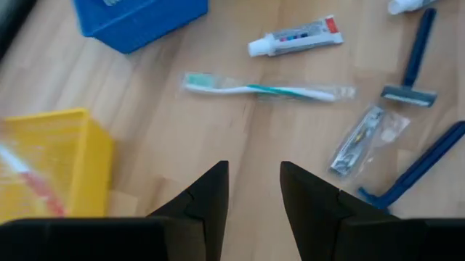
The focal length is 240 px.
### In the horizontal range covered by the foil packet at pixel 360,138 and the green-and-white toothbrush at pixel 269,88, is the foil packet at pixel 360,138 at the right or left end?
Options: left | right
right

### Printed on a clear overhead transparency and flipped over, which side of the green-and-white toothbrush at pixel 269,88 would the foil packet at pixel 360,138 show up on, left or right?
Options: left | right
left

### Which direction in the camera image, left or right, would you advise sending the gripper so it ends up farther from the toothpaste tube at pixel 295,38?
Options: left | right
left

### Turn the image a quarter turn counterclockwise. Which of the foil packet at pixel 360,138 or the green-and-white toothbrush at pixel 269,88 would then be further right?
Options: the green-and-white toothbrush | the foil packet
the foil packet

